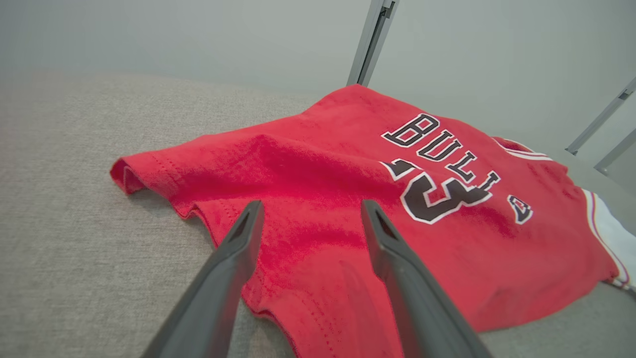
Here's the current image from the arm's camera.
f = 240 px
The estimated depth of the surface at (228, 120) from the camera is 25 cm.
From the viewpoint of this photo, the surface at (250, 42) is 54 cm away.
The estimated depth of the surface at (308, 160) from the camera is 18 cm.
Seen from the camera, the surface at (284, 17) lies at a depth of 52 cm.
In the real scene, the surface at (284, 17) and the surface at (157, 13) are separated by 26 cm, point to point.
